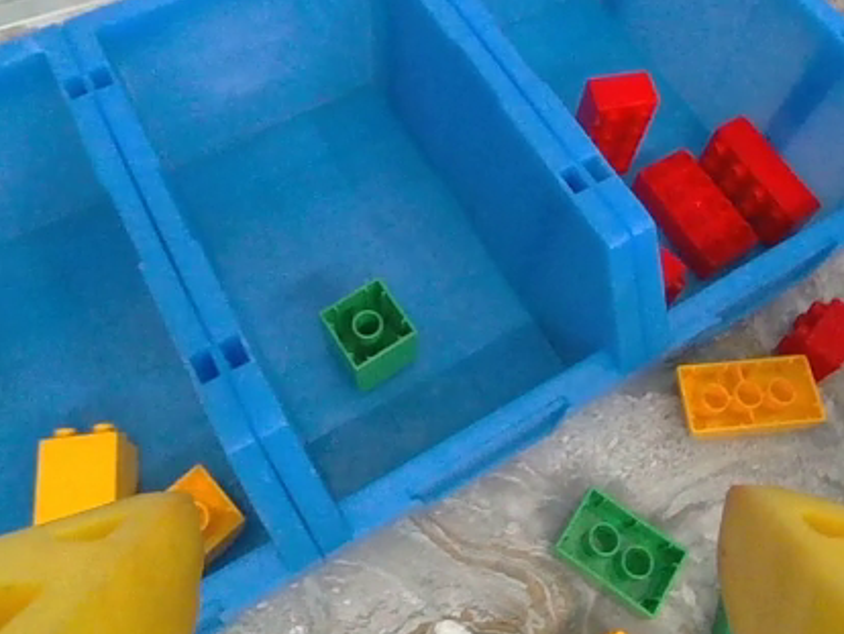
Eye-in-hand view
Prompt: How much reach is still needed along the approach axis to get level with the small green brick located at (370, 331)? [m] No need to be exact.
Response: around 0.24 m

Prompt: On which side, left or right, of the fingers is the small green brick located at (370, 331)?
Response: left

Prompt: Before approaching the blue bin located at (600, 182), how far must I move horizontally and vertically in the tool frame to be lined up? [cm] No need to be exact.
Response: 6 cm to the right, 5 cm down

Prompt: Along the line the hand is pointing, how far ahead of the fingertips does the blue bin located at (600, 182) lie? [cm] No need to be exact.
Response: around 22 cm

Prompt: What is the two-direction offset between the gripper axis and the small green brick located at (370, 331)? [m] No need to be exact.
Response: 0.04 m to the left, 0.13 m down

